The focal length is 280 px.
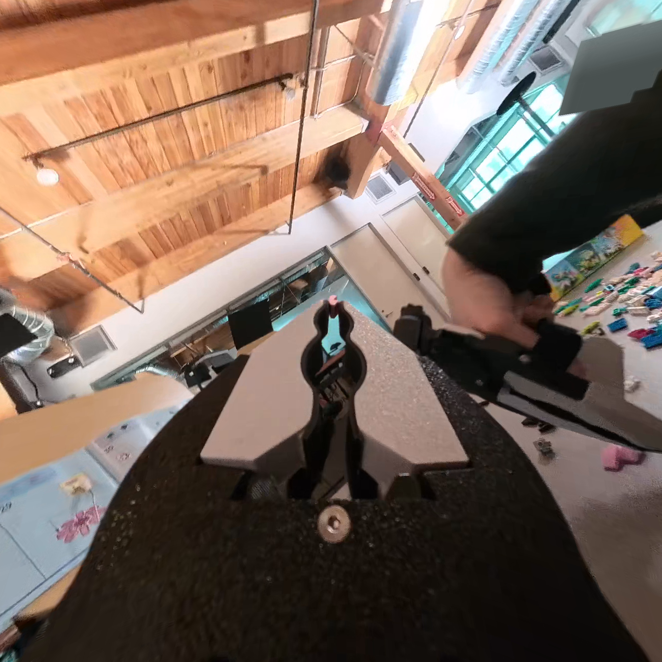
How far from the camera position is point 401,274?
189.83 inches

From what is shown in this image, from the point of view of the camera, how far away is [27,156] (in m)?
2.072

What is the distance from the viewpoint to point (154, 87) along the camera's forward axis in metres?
2.220

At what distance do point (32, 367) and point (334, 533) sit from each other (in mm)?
4809

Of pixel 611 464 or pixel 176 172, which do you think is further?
pixel 176 172

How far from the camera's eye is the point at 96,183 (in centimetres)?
254.6

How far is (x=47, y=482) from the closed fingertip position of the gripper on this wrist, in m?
0.432

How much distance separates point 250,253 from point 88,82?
8.604 feet

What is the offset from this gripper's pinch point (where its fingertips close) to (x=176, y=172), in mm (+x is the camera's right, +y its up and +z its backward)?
(-1615, 1643, -2755)

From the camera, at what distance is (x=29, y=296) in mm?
3071

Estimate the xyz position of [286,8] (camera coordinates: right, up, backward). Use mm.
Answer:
(-330, 2401, -2070)

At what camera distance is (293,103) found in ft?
10.430

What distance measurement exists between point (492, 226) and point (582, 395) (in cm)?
12.8

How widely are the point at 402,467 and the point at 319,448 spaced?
0.548m

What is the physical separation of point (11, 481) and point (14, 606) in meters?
0.128

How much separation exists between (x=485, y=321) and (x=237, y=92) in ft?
11.191

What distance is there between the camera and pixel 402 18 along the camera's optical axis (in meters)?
2.221

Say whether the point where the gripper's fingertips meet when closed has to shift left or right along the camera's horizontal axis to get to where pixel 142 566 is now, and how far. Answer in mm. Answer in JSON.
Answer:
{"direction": "left", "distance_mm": 30}

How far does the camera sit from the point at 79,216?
258.4 centimetres

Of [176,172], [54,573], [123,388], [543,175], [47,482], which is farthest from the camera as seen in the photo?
[176,172]

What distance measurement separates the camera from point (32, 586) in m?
0.265

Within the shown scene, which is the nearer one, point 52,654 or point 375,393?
point 52,654

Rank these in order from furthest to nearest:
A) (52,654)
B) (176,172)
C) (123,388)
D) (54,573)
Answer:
(176,172), (123,388), (54,573), (52,654)

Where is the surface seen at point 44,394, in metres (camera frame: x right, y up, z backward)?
(-3.355, -0.742, -3.259)

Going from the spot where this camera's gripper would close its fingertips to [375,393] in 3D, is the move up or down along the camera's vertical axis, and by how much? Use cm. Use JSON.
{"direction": "down", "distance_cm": 3.3}

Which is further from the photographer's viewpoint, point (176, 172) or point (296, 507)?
point (176, 172)

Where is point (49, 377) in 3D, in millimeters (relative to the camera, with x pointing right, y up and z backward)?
(-3354, -548, -3305)
